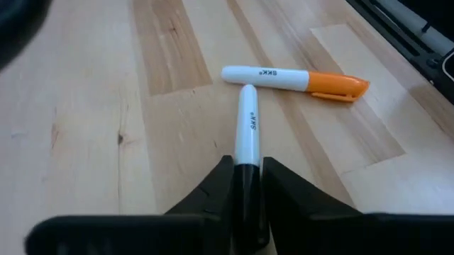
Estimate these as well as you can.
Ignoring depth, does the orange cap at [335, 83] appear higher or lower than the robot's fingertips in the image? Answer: The orange cap at [335, 83] is higher in the image.
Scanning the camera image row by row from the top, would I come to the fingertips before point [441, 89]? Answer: No.
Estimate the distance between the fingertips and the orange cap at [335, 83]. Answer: Close to 6.5 cm.
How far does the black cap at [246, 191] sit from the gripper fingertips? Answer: Close to 2.1 cm.
